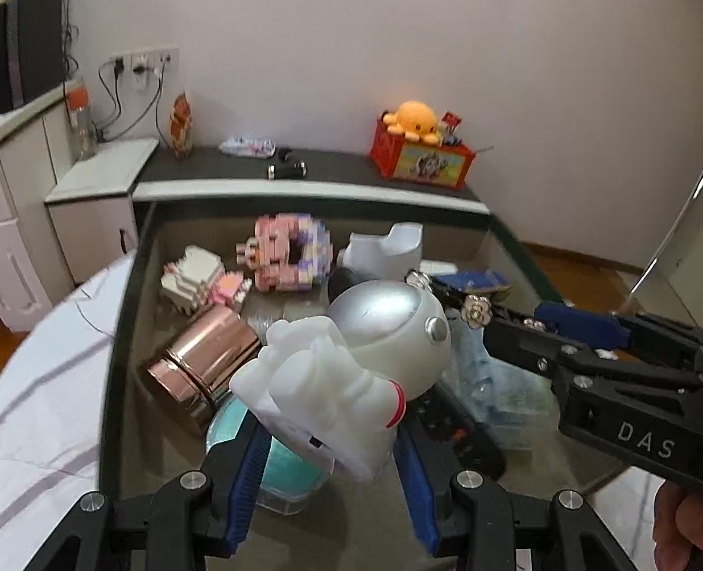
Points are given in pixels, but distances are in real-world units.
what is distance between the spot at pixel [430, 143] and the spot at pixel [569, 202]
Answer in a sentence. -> Taking depth into account, the spot at pixel [430, 143] and the spot at pixel [569, 202] are 115.3 cm apart.
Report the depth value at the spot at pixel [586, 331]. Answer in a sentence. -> The z-distance from the camera to the spot at pixel [586, 331] is 15.8 cm.
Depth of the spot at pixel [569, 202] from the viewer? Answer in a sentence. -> The range from the camera to the spot at pixel [569, 202] is 170.1 cm.
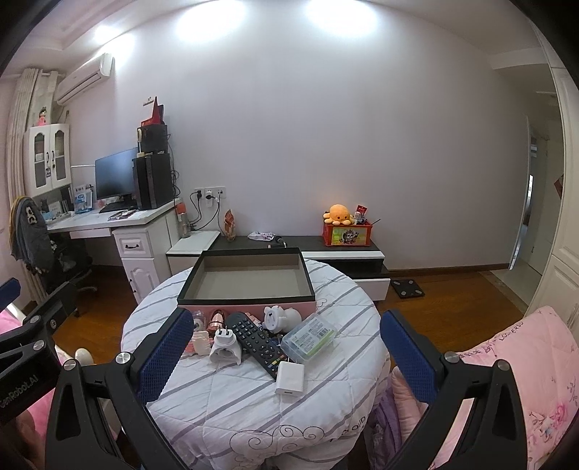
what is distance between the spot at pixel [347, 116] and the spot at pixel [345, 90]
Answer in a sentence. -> Taking depth into account, the spot at pixel [347, 116] and the spot at pixel [345, 90] are 21.4 cm apart.
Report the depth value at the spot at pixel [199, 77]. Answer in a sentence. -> The z-distance from the camera to the spot at pixel [199, 77] is 122.7 cm.
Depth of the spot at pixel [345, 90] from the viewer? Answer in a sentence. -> The range from the camera to the spot at pixel [345, 90] is 128.8 cm.
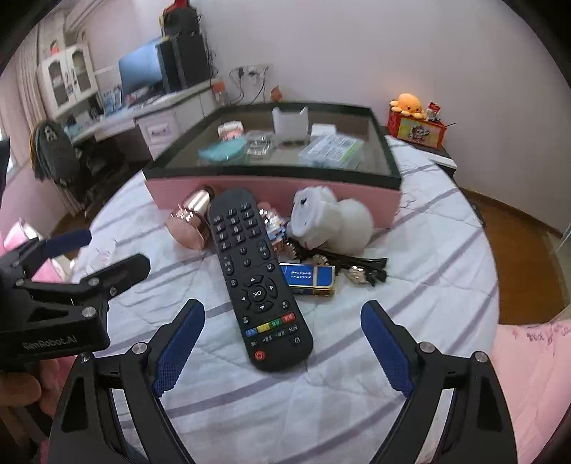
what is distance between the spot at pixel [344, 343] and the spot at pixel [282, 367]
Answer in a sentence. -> Taking depth into account, the spot at pixel [344, 343] and the spot at pixel [282, 367] are 4.6 cm apart.
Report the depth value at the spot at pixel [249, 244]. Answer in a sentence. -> The z-distance from the camera to the spot at pixel [249, 244] is 16.4 cm.
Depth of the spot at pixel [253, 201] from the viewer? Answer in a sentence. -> The range from the camera to the spot at pixel [253, 201] is 18.1 cm.
